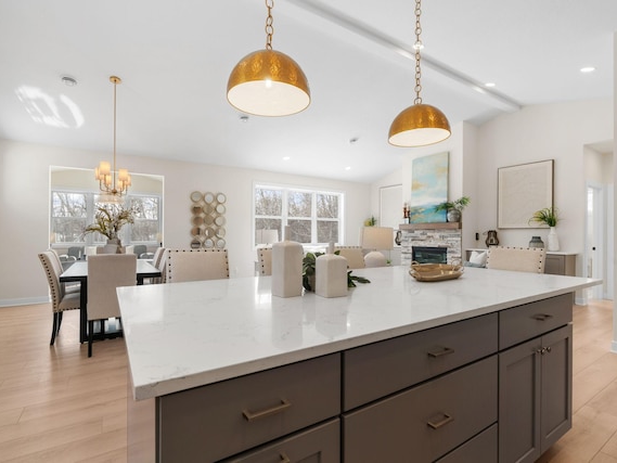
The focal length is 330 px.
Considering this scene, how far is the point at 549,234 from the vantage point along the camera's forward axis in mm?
5308

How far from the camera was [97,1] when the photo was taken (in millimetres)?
2901

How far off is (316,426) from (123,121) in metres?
5.19

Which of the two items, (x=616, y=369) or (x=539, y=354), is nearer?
(x=539, y=354)

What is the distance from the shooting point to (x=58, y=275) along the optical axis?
3.26 meters

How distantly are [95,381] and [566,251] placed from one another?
20.8 ft

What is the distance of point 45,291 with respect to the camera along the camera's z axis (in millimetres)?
5132

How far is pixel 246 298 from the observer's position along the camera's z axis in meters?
1.35

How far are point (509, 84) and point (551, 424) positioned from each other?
462cm

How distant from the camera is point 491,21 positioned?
3144 mm

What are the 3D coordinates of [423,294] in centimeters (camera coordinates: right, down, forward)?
(49, 27, 143)

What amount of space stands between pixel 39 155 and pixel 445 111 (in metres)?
6.56

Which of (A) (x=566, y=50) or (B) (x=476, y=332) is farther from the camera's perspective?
(A) (x=566, y=50)

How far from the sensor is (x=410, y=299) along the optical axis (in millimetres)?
1307

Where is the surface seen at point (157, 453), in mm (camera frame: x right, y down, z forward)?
(-277, 409, 607)

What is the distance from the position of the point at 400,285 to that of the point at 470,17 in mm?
2900

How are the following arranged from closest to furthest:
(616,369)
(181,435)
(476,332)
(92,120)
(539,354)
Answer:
(181,435) < (476,332) < (539,354) < (616,369) < (92,120)

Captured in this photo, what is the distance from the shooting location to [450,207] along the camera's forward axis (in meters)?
5.90

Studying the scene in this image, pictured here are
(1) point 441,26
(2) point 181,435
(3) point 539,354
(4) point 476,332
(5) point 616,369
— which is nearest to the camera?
(2) point 181,435

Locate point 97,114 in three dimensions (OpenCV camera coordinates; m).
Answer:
(-2.88, -1.60, 4.49)

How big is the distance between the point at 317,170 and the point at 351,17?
13.8 feet

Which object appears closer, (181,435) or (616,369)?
(181,435)

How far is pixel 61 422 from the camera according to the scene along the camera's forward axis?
1.93 m
